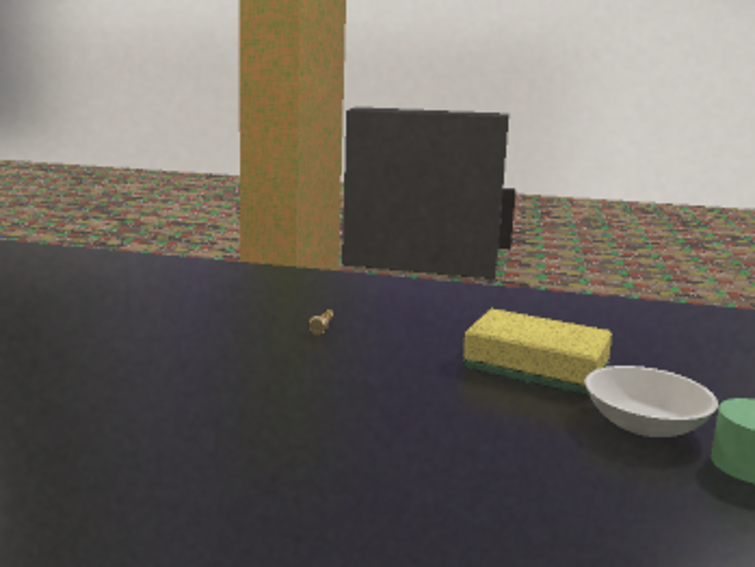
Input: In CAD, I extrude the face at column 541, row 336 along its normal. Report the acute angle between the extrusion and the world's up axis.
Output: around 2 deg
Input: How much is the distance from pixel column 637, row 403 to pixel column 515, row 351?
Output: around 86 mm
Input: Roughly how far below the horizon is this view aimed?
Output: around 18 deg
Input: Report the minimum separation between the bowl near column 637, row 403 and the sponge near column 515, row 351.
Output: around 5 mm
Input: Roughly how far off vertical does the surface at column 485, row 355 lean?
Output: around 1 deg
